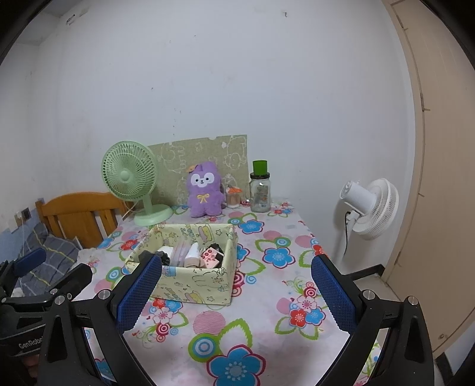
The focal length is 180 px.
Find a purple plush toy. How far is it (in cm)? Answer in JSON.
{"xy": [203, 181], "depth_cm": 66.9}
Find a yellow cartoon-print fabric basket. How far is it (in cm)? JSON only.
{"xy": [205, 286], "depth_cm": 28.0}
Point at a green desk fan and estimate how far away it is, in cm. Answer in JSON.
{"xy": [129, 164], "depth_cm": 50.2}
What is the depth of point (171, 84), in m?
0.602
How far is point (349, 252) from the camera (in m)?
0.963
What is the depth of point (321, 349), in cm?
19.0
